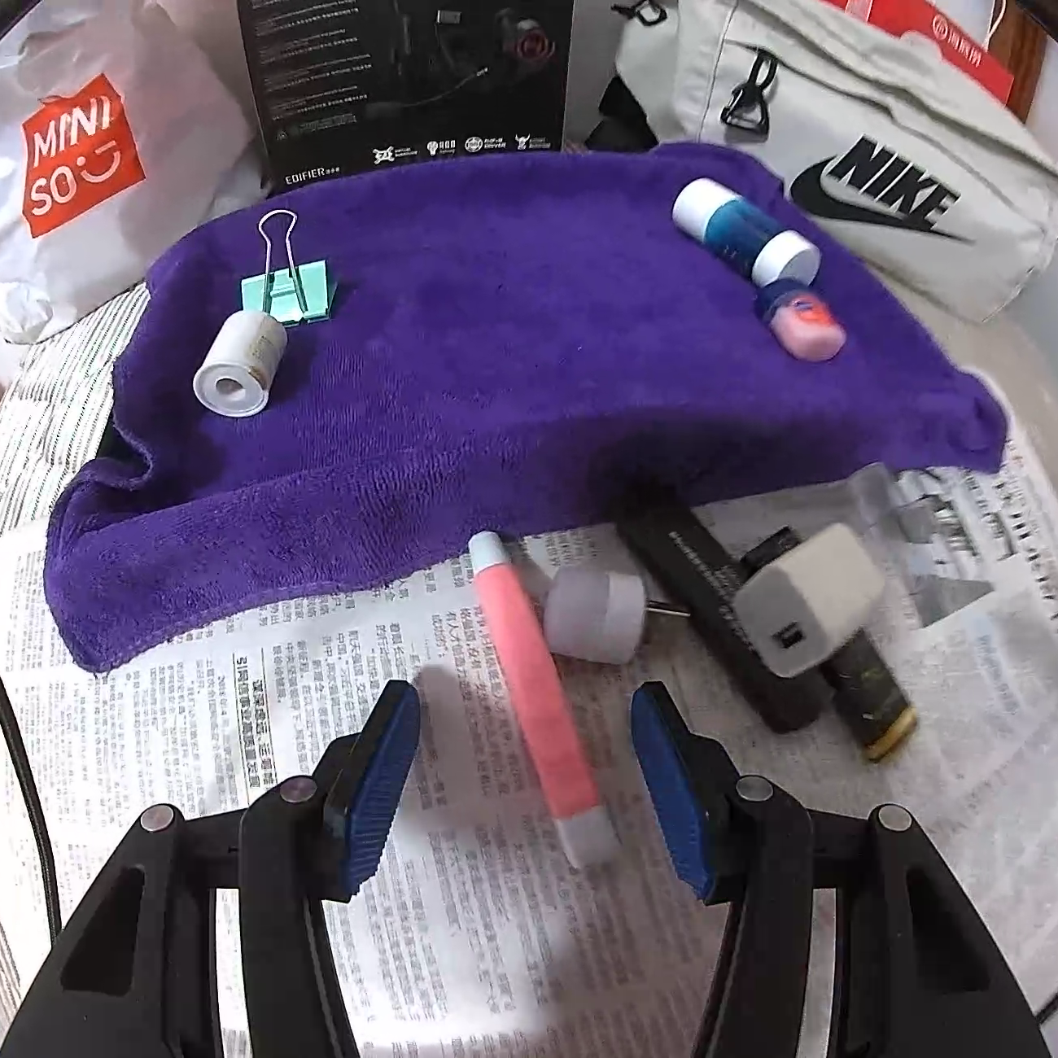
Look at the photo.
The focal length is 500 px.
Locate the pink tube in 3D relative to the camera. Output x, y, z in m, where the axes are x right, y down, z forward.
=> (0.002, 0.029, 0.112)
